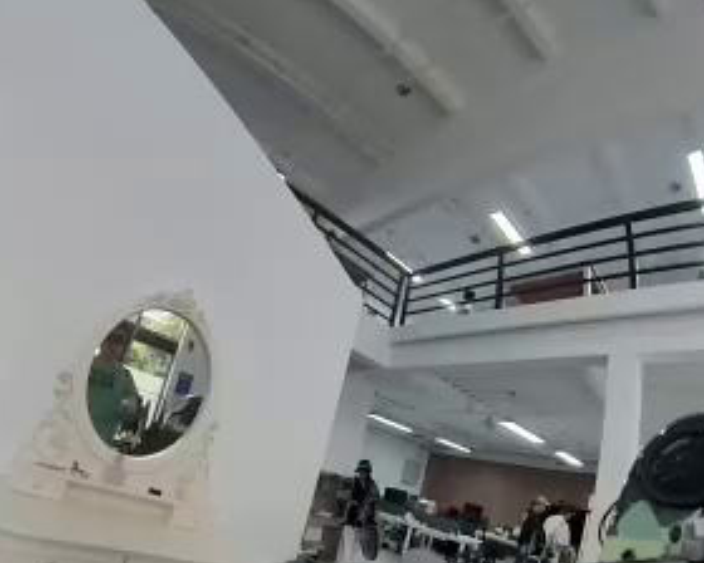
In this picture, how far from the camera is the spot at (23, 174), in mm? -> Approximately 1103 mm.
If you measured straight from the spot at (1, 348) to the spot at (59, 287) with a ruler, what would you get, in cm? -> ~28.6 cm
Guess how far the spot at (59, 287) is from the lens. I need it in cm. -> That's 109.9 cm.
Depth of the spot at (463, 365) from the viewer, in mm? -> I'd estimate 3559 mm.
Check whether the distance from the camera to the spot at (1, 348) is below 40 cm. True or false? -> false
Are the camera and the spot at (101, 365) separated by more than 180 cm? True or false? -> false
